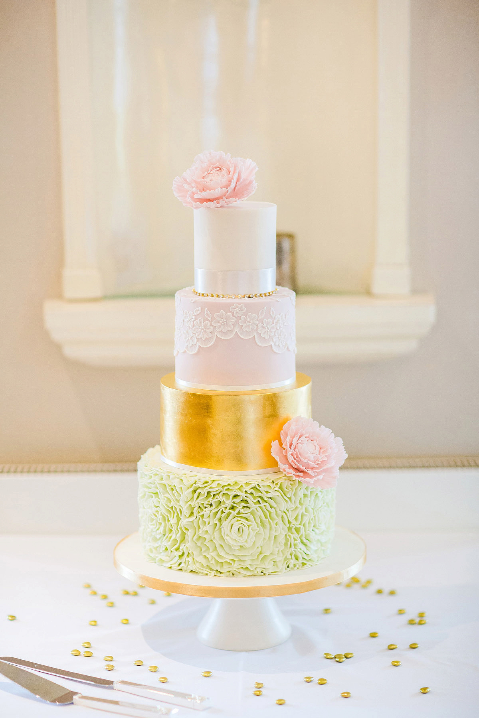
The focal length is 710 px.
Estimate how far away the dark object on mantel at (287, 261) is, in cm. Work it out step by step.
Endpoints: (286, 233), (286, 287)
Actual size ≈ 14.9 cm
Size in pixels = 287 - 233 = 54 px
Distance = focal length · actual size / size in pixels = 710 · 14.9 / 54 = 195.9 cm
